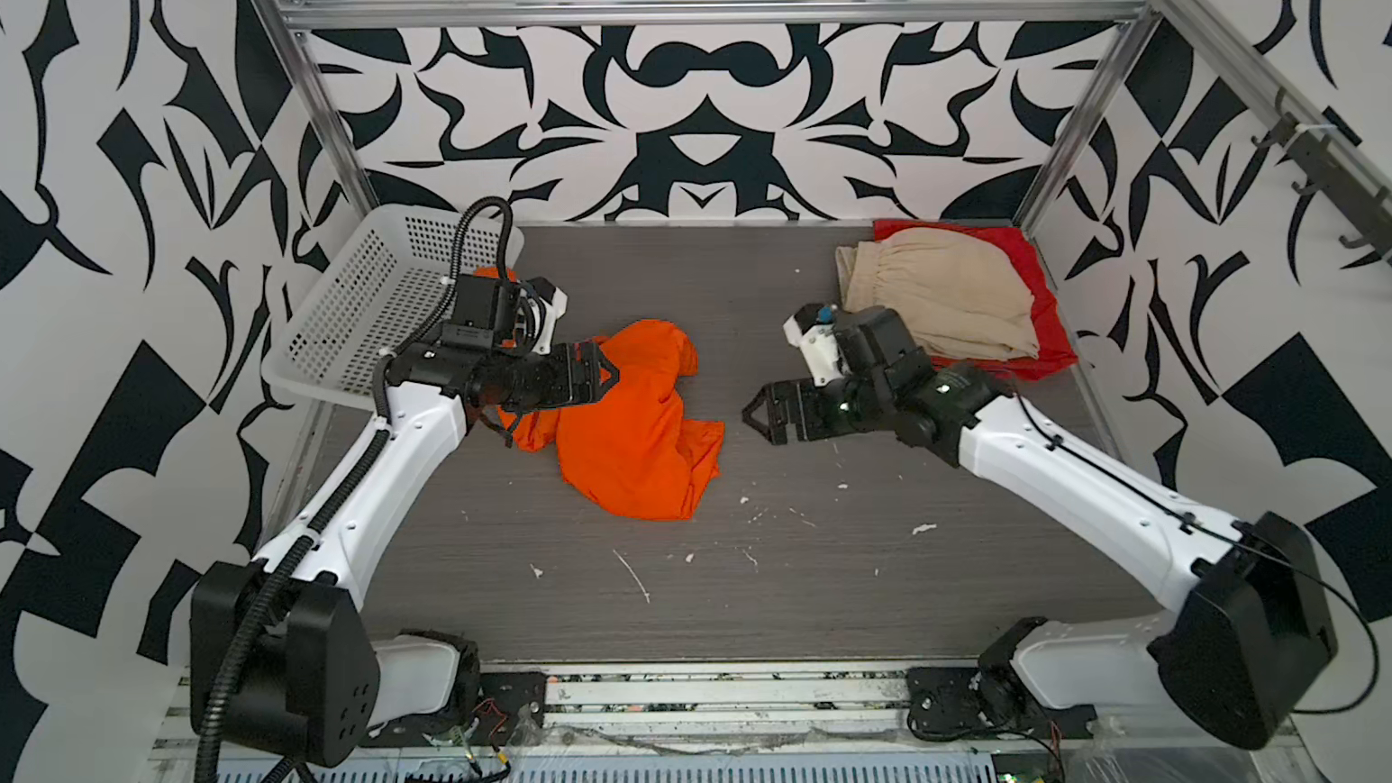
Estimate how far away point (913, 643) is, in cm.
80.4
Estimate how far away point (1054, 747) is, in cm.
72.3
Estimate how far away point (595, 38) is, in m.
1.016
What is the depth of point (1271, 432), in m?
0.774
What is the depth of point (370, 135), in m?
1.133
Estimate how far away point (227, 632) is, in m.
0.408
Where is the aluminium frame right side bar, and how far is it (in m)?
(1268, 83), 0.760 m
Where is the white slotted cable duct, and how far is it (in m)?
(502, 779), 0.711 m
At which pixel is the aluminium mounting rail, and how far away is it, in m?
(841, 698), 0.767 m
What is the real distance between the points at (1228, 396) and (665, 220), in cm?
87.0
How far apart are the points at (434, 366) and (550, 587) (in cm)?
40.6
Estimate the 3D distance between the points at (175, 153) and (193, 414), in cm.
30.6
